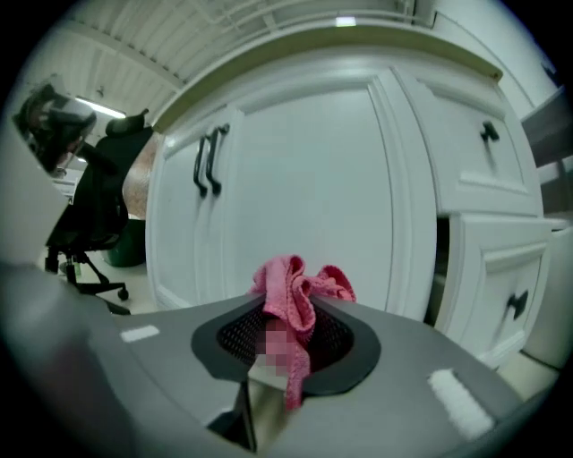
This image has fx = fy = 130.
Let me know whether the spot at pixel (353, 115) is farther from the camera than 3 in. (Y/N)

Y

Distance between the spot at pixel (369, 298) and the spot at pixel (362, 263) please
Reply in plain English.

Estimated: 1.5 in.

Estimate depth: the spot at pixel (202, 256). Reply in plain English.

Roughly 7.8 in from the viewpoint.

